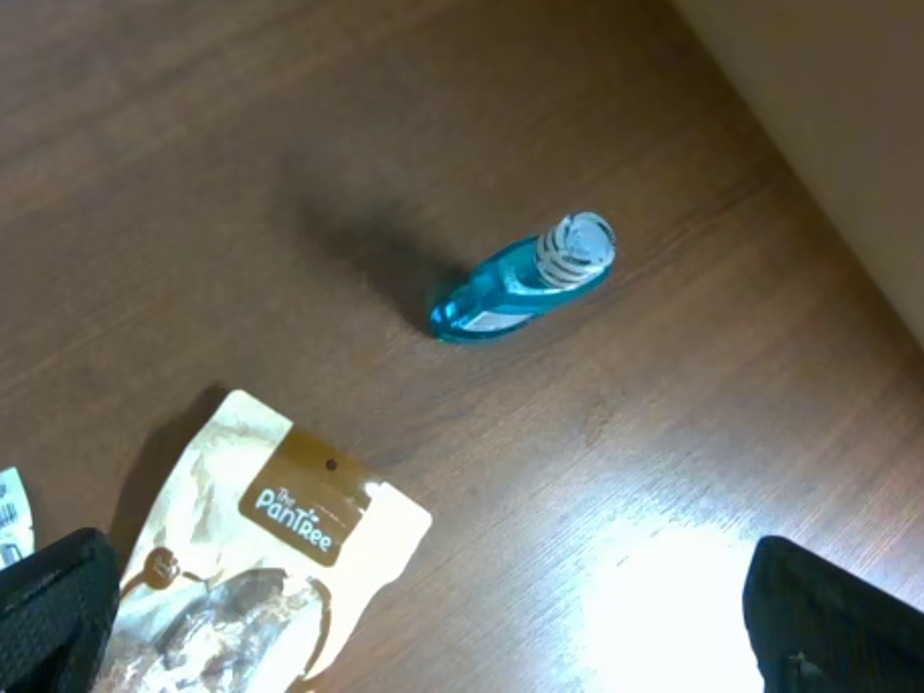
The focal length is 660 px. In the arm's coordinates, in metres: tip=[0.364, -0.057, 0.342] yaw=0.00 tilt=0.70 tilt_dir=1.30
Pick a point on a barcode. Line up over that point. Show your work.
Barcode: pixel (1, 518)
Going straight down, the gripper lands at: (315, 504)
Gap right in the image ≈ -0.179 m
Gap up in the image ≈ -0.009 m
Image right, in the arm's axes = (cos(yaw), sin(yaw)) = (cos(0.00), sin(0.00)) = (1.000, 0.000)
Image up, in the arm's axes = (-sin(yaw), cos(yaw)) = (0.000, 1.000)
Move = gap right * image right + gap up * image up = -0.179 * (1.000, 0.000) + (-0.009) * (0.000, 1.000) = (-0.179, -0.009) m
Target = tip + move = (0.364, -0.057) + (-0.179, -0.009) = (0.185, -0.066) m
Length of the move = sqrt((-0.179)^2 + (-0.009)^2) = 0.179 m
Already lined up (within 0.02 m)? 0.179 >= 0.02, so no
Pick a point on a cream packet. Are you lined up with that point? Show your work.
Cream packet: pixel (280, 534)
Going straight down, the gripper lands at: (315, 504)
Gap right in the image ≈ -0.020 m
Gap up in the image ≈ -0.017 m
Image right, in the arm's axes = (cos(yaw), sin(yaw)) = (cos(0.00), sin(0.00)) = (1.000, 0.000)
Image up, in the arm's axes = (-sin(yaw), cos(yaw)) = (0.000, 1.000)
Move = gap right * image right + gap up * image up = -0.020 * (1.000, 0.000) + (-0.017) * (0.000, 1.000) = (-0.020, -0.017) m
Target = tip + move = (0.364, -0.057) + (-0.020, -0.017) = (0.344, -0.074) m
Length of the move = sqrt((-0.020)^2 + (-0.017)^2) = 0.026 m
Lined up (within 0.02 m)? 0.026 >= 0.02, so no
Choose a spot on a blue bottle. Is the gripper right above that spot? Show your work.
Blue bottle: pixel (548, 267)
Going straight down, the gripper lands at: (315, 504)
Gap right in the image ≈ 0.104 m
Gap up in the image ≈ 0.118 m
Image right, in the arm's axes = (cos(yaw), sin(yaw)) = (cos(0.00), sin(0.00)) = (1.000, 0.000)
Image up, in the arm's axes = (-sin(yaw), cos(yaw)) = (0.000, 1.000)
Move = gap right * image right + gap up * image up = 0.104 * (1.000, 0.000) + 0.118 * (0.000, 1.000) = (0.104, 0.118) m
Target = tip + move = (0.364, -0.057) + (0.104, 0.118) = (0.468, 0.061) m
Length of the move = sqrt(0.104^2 + 0.118^2) = 0.157 m
Lined up (within 0.02 m)? 0.157 >= 0.02, so no
